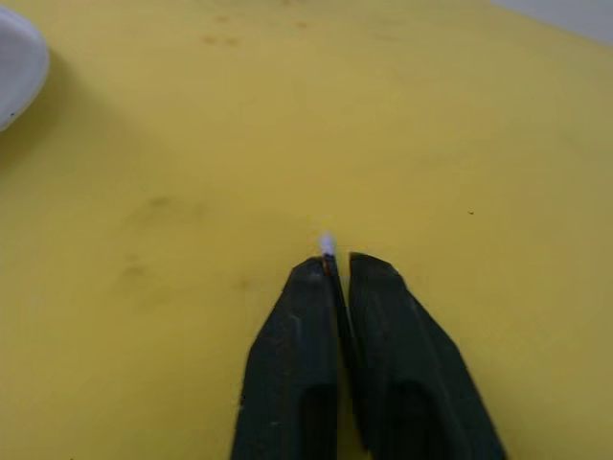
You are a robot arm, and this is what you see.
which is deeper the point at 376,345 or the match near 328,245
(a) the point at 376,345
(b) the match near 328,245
b
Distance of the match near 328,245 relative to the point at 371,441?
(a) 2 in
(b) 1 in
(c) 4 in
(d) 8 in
a
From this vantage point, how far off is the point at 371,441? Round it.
3 in
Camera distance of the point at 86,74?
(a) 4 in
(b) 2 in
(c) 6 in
c
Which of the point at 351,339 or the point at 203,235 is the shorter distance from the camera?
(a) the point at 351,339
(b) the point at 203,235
a
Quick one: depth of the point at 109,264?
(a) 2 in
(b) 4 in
b
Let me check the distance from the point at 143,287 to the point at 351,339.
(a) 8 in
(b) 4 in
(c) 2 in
c
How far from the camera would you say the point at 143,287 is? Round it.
4 in
